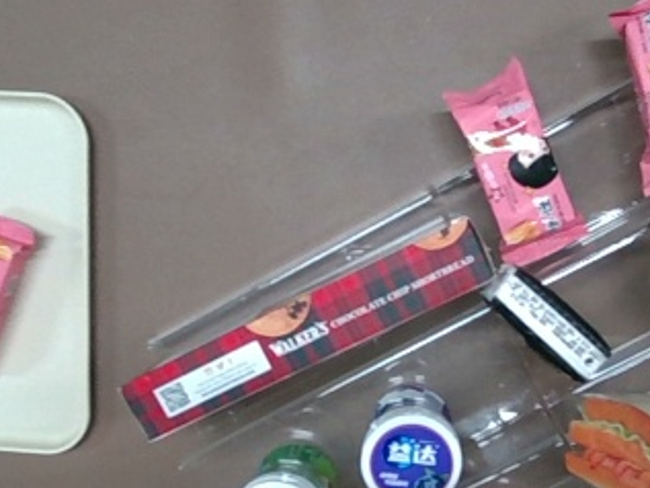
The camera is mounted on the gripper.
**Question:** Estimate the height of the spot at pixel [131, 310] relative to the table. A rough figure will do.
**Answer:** Its height is 0 centimeters.

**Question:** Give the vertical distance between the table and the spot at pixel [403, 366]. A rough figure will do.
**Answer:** Its height is 2 centimeters.

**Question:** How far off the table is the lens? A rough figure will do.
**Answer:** The camera is at 58 centimeters.

